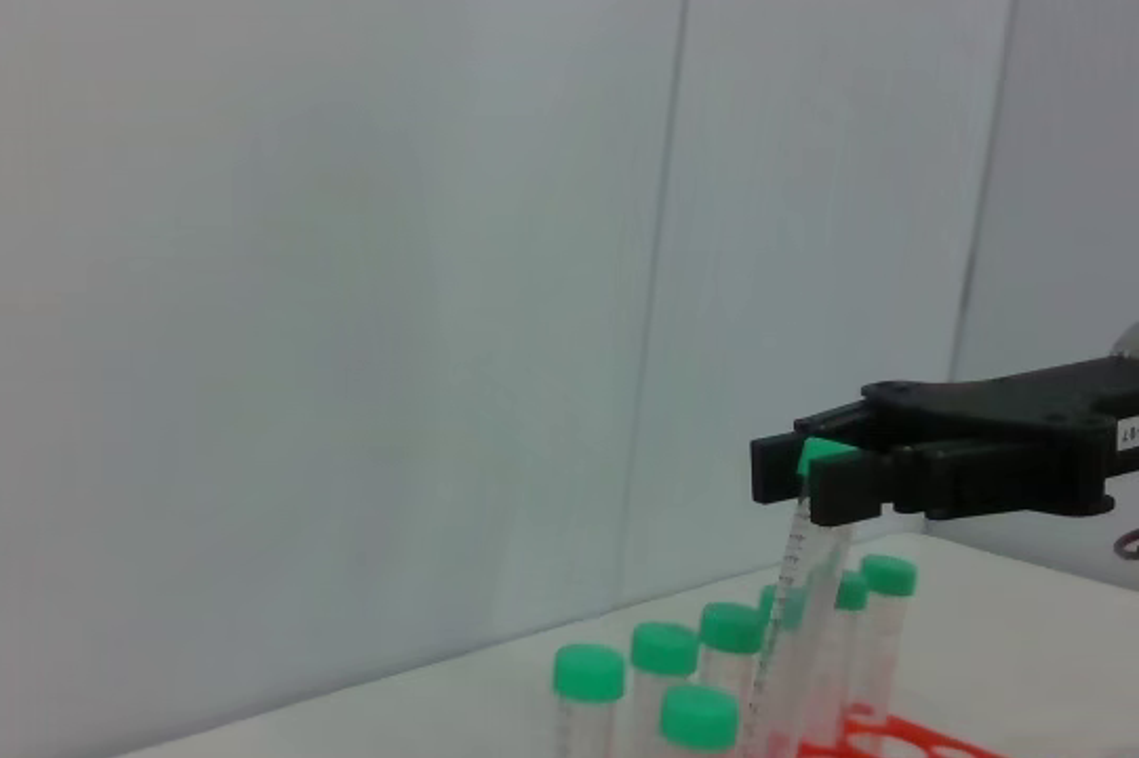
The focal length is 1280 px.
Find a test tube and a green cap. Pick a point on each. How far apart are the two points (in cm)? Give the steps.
Test tube: at (588, 672), depth ~ 36.7 cm
Green cap: at (702, 714), depth ~ 34.4 cm
Gap across the image ~ 2.9 cm
Depth gap = 36.7 - 34.4 = 2.3 cm
Total distance = sqrt(gap across the image**2 + depth gap**2) = sqrt(2.9**2 + 2.3**2) = 3.7 cm
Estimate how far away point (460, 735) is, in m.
0.577
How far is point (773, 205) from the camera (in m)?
0.763
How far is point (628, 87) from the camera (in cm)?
64.8
